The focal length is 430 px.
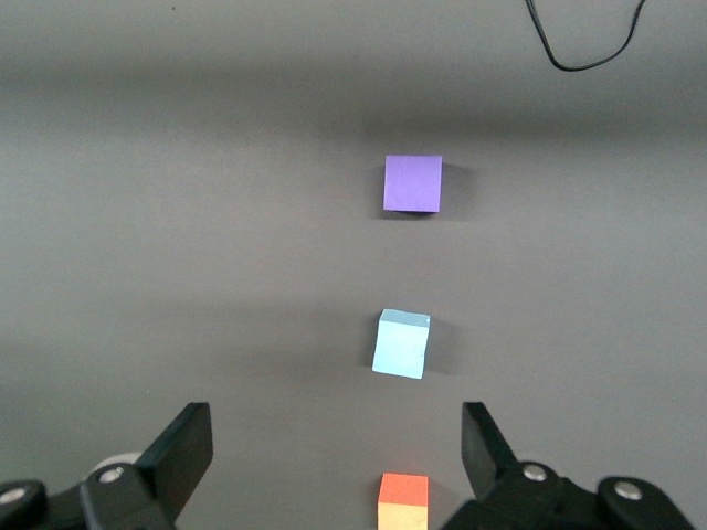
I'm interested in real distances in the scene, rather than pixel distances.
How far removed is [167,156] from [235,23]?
194 mm

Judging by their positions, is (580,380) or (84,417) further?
(84,417)

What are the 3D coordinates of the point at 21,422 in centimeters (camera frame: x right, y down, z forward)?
(-53.3, 24.8, 67.4)

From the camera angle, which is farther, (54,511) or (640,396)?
(640,396)

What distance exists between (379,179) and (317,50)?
0.177m

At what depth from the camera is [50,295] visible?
0.636m

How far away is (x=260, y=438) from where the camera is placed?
60.6 centimetres

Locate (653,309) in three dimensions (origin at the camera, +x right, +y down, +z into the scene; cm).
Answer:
(34.9, 5.1, 49.8)

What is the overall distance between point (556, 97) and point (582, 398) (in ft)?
1.188

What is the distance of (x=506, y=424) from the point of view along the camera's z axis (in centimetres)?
54.4

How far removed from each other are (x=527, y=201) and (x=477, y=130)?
4.05 inches

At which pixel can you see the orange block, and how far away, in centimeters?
(402, 500), 52.6 centimeters

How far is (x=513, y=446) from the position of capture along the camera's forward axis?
1.790 ft

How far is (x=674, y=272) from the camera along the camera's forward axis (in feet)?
1.604

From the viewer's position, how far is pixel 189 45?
0.554 m

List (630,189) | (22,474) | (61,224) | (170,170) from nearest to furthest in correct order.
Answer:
(630,189)
(170,170)
(61,224)
(22,474)

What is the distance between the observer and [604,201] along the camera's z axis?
49.2cm

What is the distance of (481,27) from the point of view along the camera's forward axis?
0.493 meters
